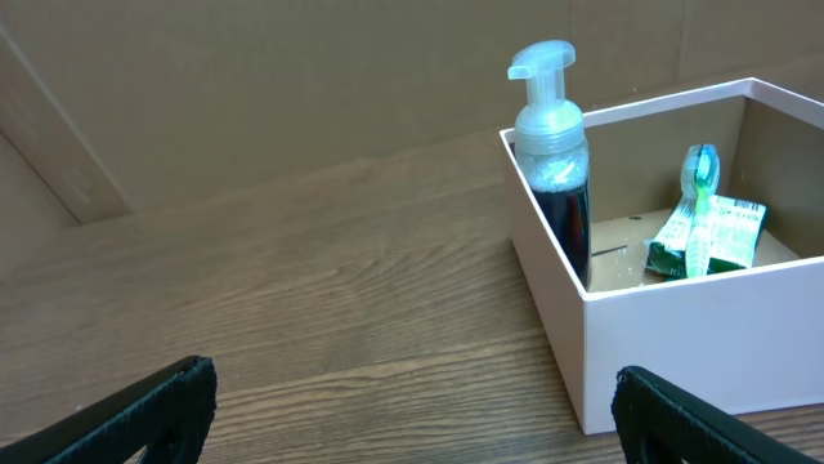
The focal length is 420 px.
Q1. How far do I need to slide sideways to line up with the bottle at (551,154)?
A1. right by 85 millimeters

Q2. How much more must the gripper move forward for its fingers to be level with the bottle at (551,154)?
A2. 179 millimeters

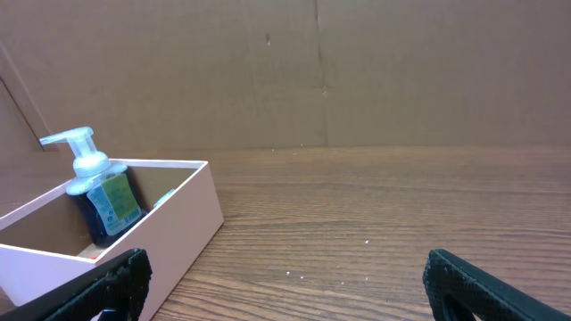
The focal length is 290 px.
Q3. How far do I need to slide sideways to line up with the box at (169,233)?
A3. left by 128 millimeters

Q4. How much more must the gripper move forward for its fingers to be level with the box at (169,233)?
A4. 188 millimeters

